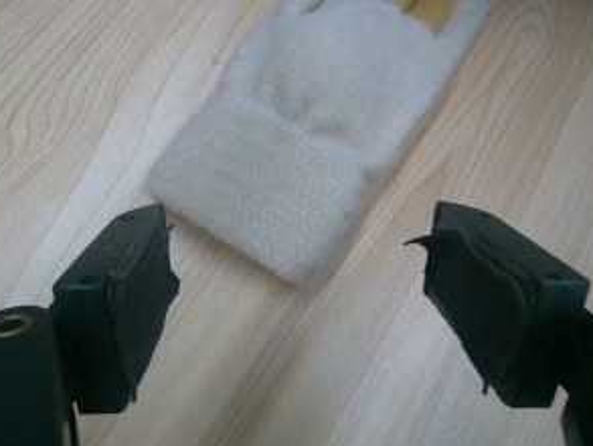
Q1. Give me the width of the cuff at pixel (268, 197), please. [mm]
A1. Approximately 75 mm

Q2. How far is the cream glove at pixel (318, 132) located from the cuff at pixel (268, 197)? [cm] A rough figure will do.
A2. Approximately 3 cm

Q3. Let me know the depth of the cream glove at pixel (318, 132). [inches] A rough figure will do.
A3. Approximately 7 in

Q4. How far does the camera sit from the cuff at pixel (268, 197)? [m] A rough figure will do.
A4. Approximately 0.16 m

